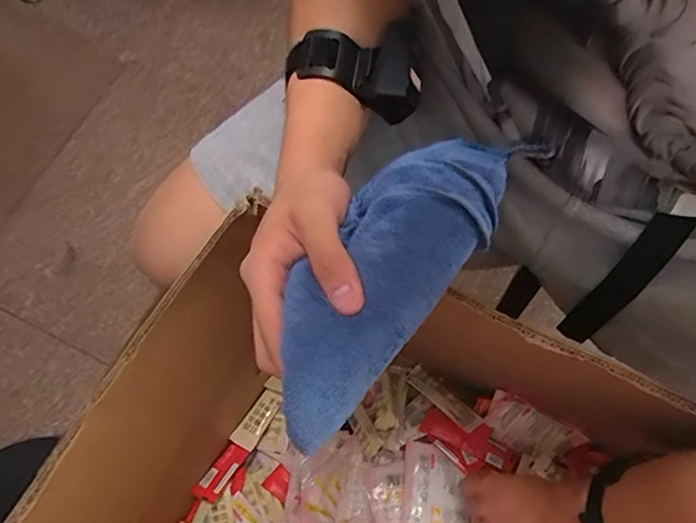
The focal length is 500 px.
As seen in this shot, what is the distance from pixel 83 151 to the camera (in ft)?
3.966

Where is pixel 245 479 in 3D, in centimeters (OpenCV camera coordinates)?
(-13.1, 28.6, 65.3)

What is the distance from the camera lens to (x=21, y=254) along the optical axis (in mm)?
1140

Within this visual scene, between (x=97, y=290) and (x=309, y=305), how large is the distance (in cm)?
95.9

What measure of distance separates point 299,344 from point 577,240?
1.042 ft

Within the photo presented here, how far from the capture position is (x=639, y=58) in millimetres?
258

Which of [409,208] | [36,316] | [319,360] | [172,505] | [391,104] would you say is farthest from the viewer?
[36,316]

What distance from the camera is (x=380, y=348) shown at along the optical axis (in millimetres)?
279

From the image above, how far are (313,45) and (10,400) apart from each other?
1.006 metres

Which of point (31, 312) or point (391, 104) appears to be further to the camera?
point (31, 312)

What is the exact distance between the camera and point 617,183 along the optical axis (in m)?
0.381

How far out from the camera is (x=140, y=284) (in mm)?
1101

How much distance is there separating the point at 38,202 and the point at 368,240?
111.6cm

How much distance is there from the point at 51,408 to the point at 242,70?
2.751 feet

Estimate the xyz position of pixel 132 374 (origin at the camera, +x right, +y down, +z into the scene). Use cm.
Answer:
(-15.5, 8.3, 37.7)

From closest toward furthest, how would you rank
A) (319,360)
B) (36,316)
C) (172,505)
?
(319,360) < (172,505) < (36,316)

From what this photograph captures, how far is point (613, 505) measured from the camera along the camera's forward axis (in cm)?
37.7

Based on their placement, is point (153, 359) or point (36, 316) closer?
point (153, 359)

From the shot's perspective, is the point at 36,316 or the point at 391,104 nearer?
the point at 391,104

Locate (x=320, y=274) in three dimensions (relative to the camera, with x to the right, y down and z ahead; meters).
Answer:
(-0.015, 0.008, 0.286)

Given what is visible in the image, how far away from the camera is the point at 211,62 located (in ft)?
4.154

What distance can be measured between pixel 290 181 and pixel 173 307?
13.4 cm

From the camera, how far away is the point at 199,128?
4.038 feet
